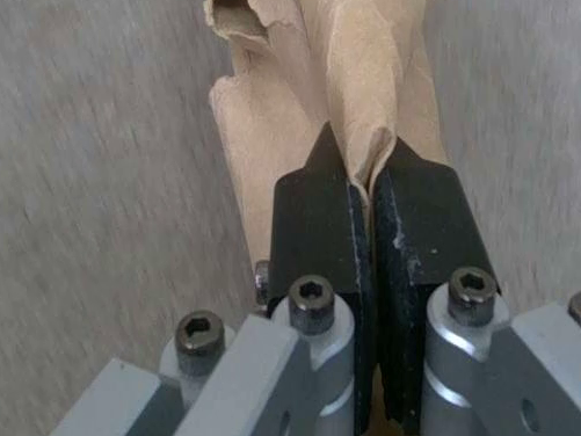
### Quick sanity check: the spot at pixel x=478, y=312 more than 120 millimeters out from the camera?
nope

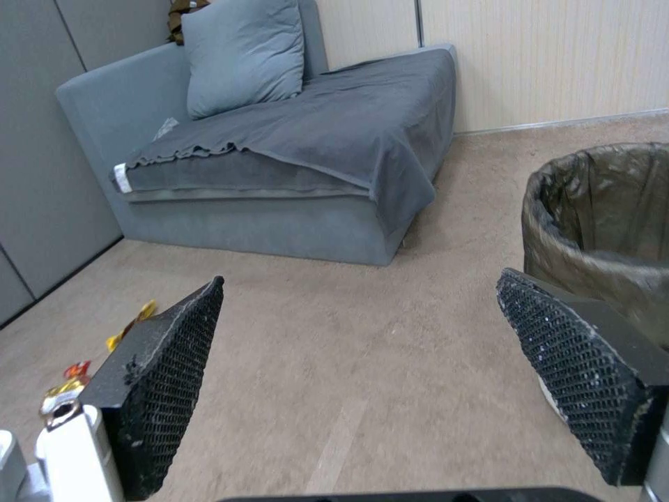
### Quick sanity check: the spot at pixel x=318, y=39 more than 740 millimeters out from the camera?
yep

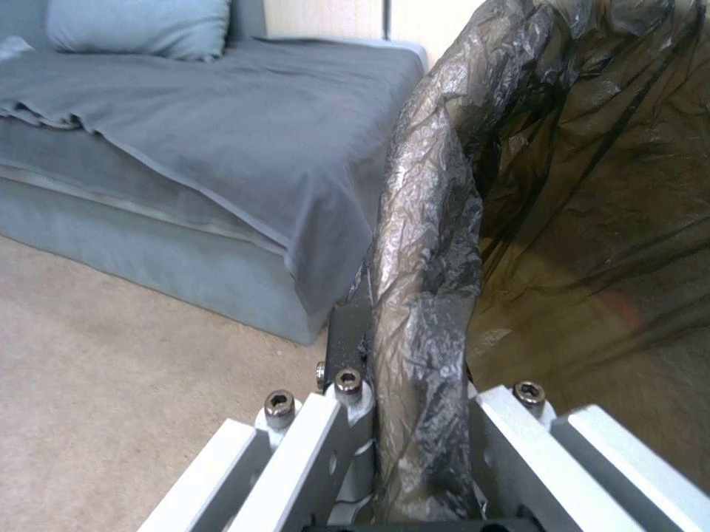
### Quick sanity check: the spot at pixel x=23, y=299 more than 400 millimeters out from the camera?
yep

